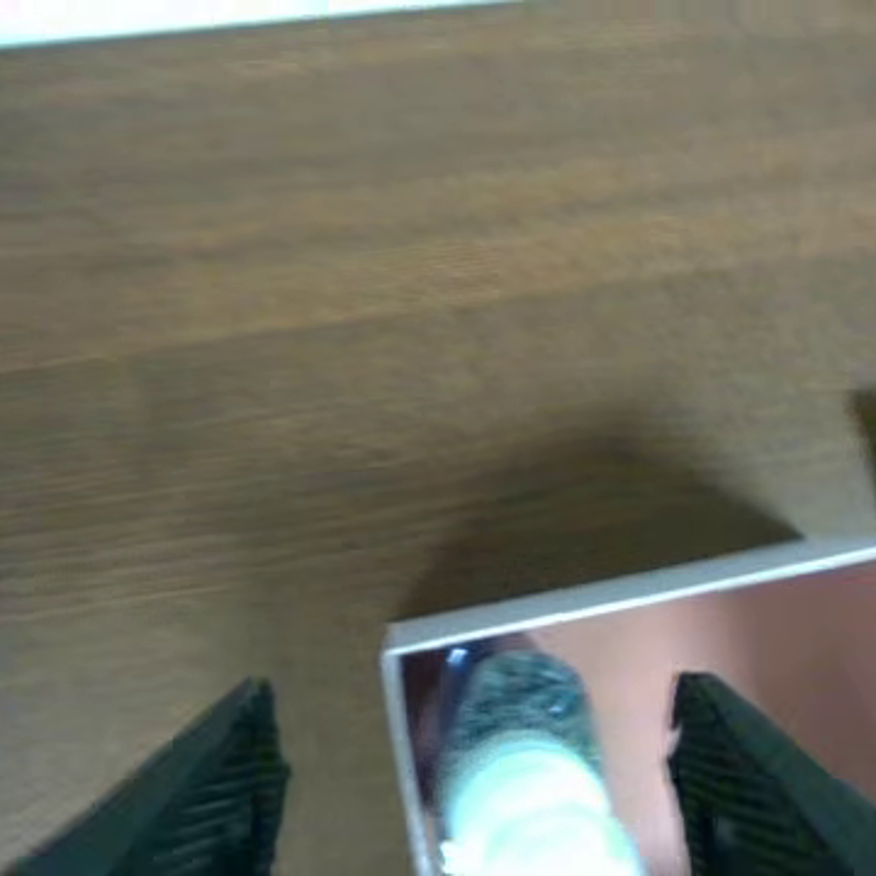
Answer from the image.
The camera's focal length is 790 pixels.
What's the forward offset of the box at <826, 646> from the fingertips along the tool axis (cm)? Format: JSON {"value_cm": 20.0}
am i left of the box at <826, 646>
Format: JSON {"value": true}
